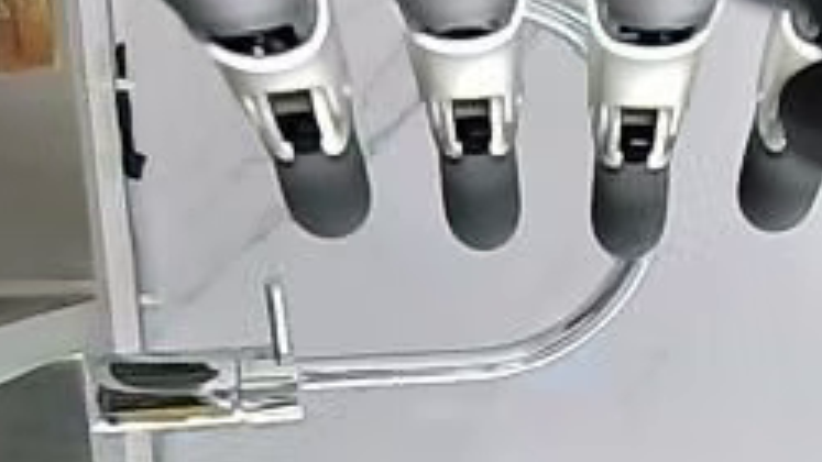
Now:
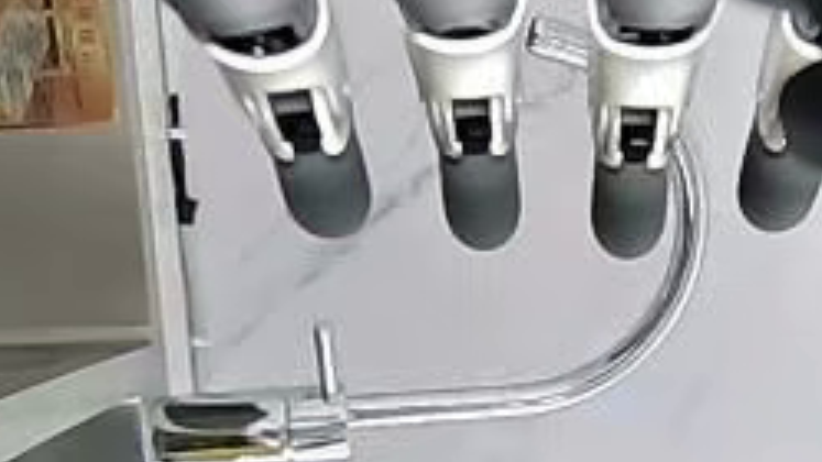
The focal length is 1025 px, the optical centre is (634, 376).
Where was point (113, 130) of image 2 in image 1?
[55, 77]
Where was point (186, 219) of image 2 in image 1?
[133, 173]
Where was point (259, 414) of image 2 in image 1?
[209, 373]
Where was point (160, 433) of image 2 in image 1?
[104, 392]
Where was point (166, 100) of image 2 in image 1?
[112, 49]
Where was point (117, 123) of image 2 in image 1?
[59, 70]
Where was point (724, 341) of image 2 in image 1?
[685, 307]
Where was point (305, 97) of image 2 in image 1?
on the gripper
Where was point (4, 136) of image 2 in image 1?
out of view
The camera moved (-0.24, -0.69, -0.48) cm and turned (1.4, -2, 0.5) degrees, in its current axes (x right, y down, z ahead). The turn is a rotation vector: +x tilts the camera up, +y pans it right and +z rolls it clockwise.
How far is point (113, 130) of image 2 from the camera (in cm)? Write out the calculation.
In image 1: (55, 77)
Lens distortion: small
Without the rotation = (55, 77) rotated by (-1.4, 2, -0.5) degrees = (103, 114)
Parallax in y = 114 - 130 = -16 px
Pixels from centre = 114 - 376 = -262 px
Depth = (focal length * move down - pixels from centre * move ahead) / parallax = (1025 * (-0.69) - (-262) * (-0.48)) / (-16) = (-707.25 - 125.76) / (-16) = -833.01 / (-16) = 52.1 cm
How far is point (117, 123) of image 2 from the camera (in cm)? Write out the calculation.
In image 1: (59, 70)
Lens distortion: small
Without the rotation = (59, 70) rotated by (-1.4, 2, -0.5) degrees = (106, 107)
Parallax in y = 107 - 123 = -16 px
Pixels from centre = 107 - 376 = -269 px
Depth = (focal length * move down - pixels from centre * move ahead) / parallax = (1025 * (-0.69) - (-269) * (-0.48)) / (-16) = (-707.25 - 129.12) / (-16) = -836.37 / (-16) = 52.3 cm
